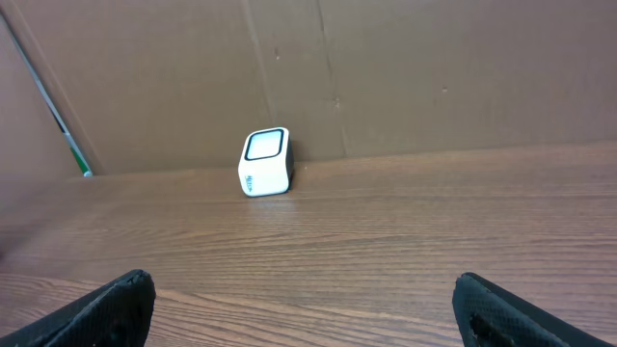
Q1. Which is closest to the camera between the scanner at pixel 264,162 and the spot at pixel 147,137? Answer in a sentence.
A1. I'd say the scanner at pixel 264,162.

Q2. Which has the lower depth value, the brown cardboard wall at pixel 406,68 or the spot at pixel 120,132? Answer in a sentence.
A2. That's the brown cardboard wall at pixel 406,68.

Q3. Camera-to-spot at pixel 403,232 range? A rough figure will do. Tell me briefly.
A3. Depth: 16 in.

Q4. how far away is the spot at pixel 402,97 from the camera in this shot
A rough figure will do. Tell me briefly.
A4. Maybe 23 in.

